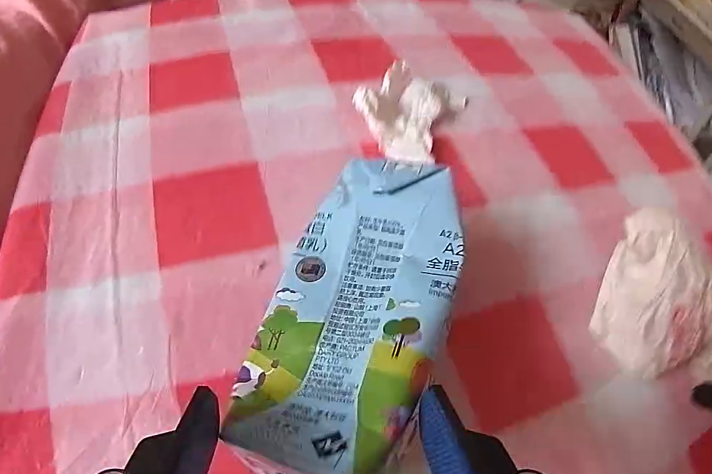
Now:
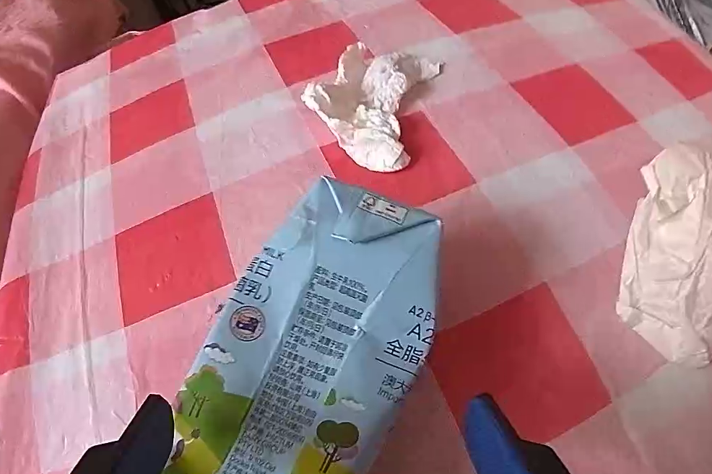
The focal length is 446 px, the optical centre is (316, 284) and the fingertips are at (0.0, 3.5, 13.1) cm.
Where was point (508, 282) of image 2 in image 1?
[507, 288]
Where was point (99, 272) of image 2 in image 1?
[132, 213]
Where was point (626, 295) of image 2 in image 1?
[599, 315]
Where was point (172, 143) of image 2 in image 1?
[216, 108]
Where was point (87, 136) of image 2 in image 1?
[123, 81]
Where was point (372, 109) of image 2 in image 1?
[409, 123]
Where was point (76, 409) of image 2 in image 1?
[98, 343]
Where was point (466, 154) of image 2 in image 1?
[482, 178]
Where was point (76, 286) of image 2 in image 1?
[105, 222]
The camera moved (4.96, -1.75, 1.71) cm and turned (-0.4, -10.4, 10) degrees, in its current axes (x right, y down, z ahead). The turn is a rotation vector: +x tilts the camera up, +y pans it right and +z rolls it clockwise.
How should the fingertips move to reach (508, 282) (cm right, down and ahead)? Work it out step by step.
In image 1: (507, 288)
Lens distortion: small
Without the rotation = (507, 288) rotated by (0.4, 10.4, -10) degrees = (609, 241)
Parallax in x = 609 - 508 = 101 px
Pixels from centre = 609 - 316 = 293 px
Depth = (focal length × move right - pixels from centre × move ahead) / parallax = (446 × 4.96 - 293 × 1.71) / 101 = (2212.16 - 501.03) / 101 = 1711.13 / 101 = 16.9 cm
Right of the camera ≈ 7.8 cm
Down from the camera ≈ -0.1 cm
From the fingertips = (right, down, depth) - fingertips = (7.8, -0.1, 16.9) - (0.0, 3.5, 13.1) = (7.8, -3.6, 3.8) cm
Is that point where the fingertips would close? no
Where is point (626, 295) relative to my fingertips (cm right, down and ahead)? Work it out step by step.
In image 1: (599, 315)
Lens distortion: significant, but it mostly cancels in the depth
Without the rotation = (599, 315) rotated by (0.4, 10.4, -10) degrees = (730, 251)
Parallax in x = 730 - 626 = 104 px
Pixels from centre = 730 - 316 = 414 px
Depth = (focal length × move right - pixels from centre × move ahead) / parallax = (446 × 4.96 - 414 × 1.71) / 104 = (2212.16 - 707.94) / 104 = 1504.22 / 104 = 14.5 cm
Right of the camera ≈ 12.3 cm
Down from the camera ≈ 0.4 cm
From the fingertips = (right, down, depth) - fingertips = (12.3, 0.4, 14.5) - (0.0, 3.5, 13.1) = (12.3, -3.1, 1.4) cm
Is that point where the fingertips would close? no
